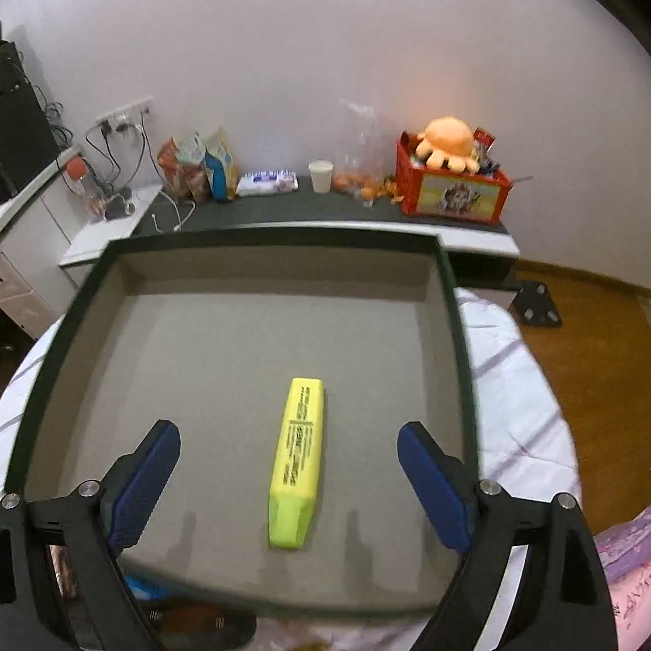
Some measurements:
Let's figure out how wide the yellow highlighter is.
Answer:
2.7 cm.
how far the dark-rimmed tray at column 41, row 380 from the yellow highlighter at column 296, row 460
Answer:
19.3 cm.
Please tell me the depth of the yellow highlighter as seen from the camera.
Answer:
16.8 cm.
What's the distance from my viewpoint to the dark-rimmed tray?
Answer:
17.7 cm.
